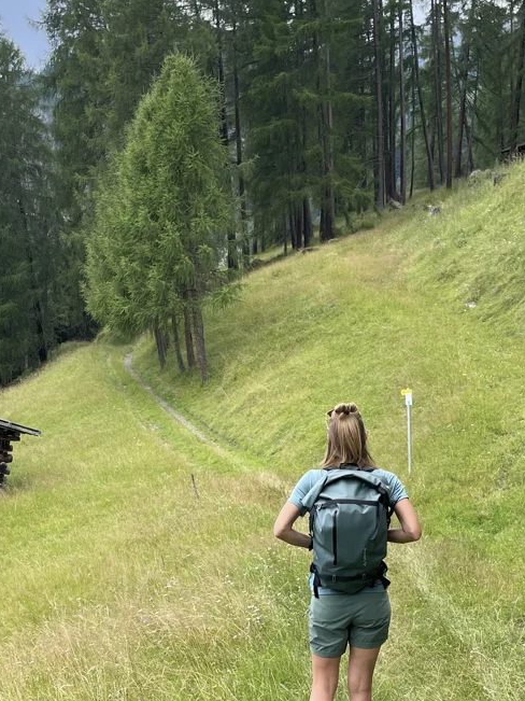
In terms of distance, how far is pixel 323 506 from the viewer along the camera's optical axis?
13.4ft

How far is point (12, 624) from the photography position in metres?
9.43

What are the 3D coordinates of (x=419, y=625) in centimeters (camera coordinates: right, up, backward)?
(155, -270, -643)

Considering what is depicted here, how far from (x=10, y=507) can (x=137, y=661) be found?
15339mm

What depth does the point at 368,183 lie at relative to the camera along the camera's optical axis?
2099 inches

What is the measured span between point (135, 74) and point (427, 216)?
1752 centimetres

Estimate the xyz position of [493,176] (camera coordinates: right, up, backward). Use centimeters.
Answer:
(1028, 744, -3236)

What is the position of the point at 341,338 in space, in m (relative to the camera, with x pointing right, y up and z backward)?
(2.73, 0.28, -24.18)

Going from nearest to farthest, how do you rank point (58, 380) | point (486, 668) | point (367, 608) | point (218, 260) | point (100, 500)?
1. point (367, 608)
2. point (486, 668)
3. point (100, 500)
4. point (218, 260)
5. point (58, 380)

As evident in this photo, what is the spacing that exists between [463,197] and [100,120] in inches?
848

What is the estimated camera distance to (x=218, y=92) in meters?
33.5

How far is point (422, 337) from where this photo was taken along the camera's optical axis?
67.8 ft

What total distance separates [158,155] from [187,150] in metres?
1.25

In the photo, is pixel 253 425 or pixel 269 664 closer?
pixel 269 664

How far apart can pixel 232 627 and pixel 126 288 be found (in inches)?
1028

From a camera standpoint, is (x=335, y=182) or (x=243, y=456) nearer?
(x=243, y=456)

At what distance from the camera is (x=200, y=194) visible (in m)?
30.2

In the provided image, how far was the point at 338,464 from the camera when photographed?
435 cm

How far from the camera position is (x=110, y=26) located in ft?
137

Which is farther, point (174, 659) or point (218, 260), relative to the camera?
point (218, 260)

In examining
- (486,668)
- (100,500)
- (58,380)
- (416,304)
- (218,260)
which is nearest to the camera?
(486,668)

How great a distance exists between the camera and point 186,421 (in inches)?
1038

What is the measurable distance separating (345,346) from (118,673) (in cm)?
1828
